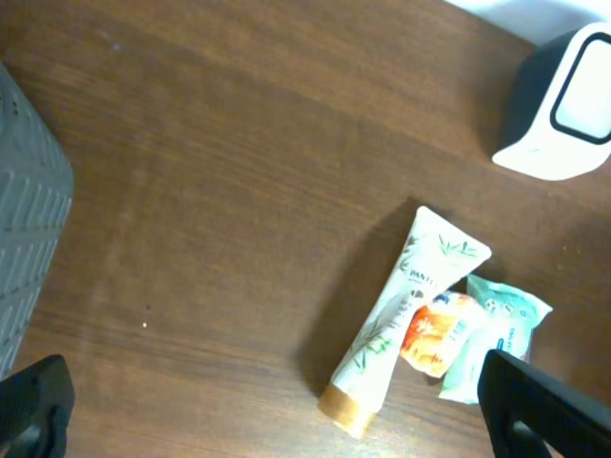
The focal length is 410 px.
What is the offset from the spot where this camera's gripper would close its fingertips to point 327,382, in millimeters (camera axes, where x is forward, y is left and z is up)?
(301, -28, -112)

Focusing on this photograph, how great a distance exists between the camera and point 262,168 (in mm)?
382

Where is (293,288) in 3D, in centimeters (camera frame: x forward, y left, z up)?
(38.8, 1.2, -5.6)

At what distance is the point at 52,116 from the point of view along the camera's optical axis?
1.098ft

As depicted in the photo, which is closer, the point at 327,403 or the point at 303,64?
the point at 327,403

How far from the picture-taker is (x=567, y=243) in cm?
47.1

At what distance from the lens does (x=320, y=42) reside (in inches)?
15.71

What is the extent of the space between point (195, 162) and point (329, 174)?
4.96 inches

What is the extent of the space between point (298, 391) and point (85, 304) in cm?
20.6

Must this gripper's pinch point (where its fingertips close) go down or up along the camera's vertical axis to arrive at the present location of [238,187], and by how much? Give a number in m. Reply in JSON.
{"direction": "up", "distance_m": 0.072}

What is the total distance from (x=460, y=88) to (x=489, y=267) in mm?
189

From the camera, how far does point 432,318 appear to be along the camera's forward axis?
14.77 inches

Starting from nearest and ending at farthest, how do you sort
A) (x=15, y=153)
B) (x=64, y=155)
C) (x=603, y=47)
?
1. (x=15, y=153)
2. (x=64, y=155)
3. (x=603, y=47)

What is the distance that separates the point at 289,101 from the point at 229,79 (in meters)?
0.059

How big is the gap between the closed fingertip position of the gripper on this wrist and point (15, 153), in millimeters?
147

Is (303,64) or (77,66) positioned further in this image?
(303,64)

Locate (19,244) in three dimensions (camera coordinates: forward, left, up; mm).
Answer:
(206, 150, -8)

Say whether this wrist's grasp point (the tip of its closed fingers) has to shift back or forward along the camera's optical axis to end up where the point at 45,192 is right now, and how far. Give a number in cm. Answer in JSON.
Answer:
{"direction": "forward", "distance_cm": 12.8}

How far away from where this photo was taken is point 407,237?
418 mm

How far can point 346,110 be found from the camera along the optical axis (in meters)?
0.405

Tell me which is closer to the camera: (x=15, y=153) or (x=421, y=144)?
(x=15, y=153)

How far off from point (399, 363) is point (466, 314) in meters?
0.086

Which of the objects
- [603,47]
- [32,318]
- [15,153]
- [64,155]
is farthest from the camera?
[603,47]

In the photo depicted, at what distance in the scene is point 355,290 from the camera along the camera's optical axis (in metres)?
0.405

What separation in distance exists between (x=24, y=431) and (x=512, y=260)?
1.522 feet

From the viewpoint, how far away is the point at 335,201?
0.401 metres

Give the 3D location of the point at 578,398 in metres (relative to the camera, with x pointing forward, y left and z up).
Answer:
(0.073, -0.047, -0.029)
